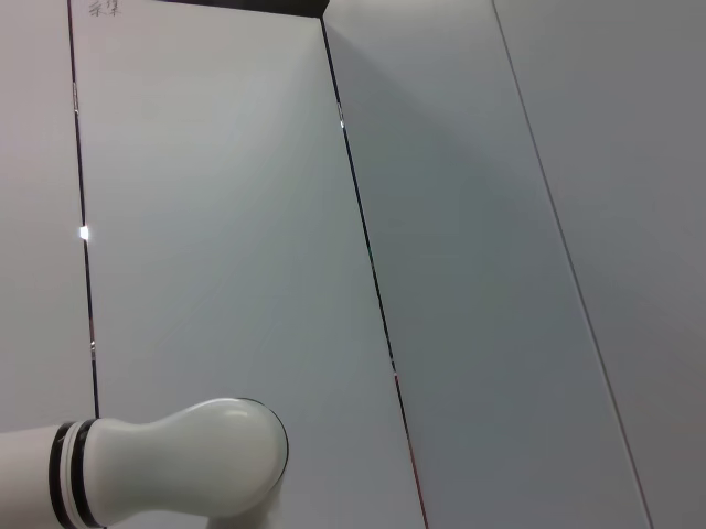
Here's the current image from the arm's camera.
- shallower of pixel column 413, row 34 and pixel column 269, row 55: Pixel column 413, row 34.
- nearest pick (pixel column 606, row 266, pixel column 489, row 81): Pixel column 606, row 266.
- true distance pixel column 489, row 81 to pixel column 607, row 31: 17.0 centimetres.
